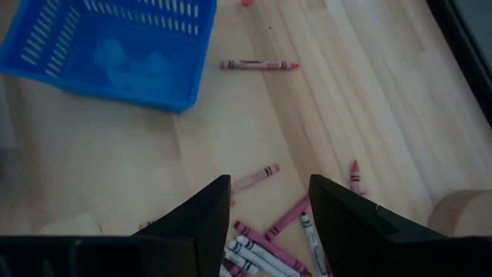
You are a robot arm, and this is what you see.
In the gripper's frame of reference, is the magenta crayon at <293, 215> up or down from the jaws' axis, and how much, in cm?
down 10.5 cm
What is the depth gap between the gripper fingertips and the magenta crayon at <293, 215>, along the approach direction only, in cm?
roughly 11.5 cm
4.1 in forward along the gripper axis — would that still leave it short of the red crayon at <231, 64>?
yes
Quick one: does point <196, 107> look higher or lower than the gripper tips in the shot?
higher
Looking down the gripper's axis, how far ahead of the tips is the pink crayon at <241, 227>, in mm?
roughly 104 mm
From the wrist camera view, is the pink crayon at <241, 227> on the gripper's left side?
yes
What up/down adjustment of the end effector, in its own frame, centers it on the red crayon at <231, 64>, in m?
up 0.037 m
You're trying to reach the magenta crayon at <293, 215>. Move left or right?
right
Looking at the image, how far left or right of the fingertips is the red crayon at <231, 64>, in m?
left 0.030 m
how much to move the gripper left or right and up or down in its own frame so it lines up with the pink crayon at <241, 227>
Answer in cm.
left 1.8 cm and down 11.1 cm
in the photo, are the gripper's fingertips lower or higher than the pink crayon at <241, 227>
higher
